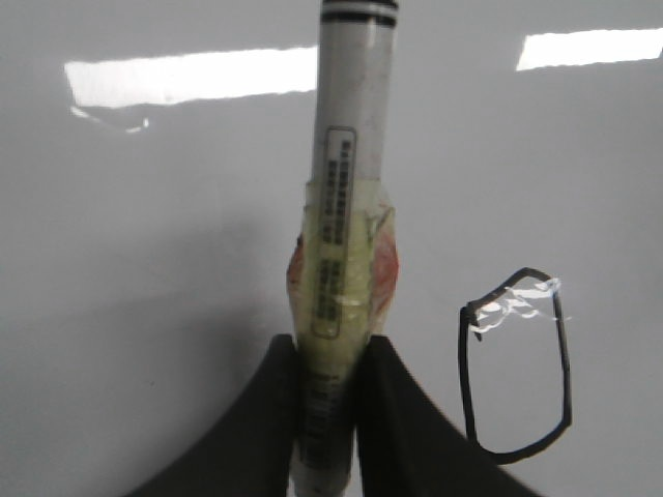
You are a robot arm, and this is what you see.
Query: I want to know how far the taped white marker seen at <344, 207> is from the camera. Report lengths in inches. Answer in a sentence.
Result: The camera sees the taped white marker seen at <344, 207> at a depth of 3.8 in.
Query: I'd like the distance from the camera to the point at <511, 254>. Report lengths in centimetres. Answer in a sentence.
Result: From the lens, the point at <511, 254> is about 21.4 cm away.
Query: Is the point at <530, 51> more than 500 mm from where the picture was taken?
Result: Nope.
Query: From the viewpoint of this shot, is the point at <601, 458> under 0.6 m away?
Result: Yep.
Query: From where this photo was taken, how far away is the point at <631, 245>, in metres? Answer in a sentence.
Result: The range from the camera to the point at <631, 245> is 0.244 m.
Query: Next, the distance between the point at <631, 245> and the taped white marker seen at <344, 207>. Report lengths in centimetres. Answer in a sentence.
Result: The segment joining the point at <631, 245> and the taped white marker seen at <344, 207> has a length of 20.4 cm.
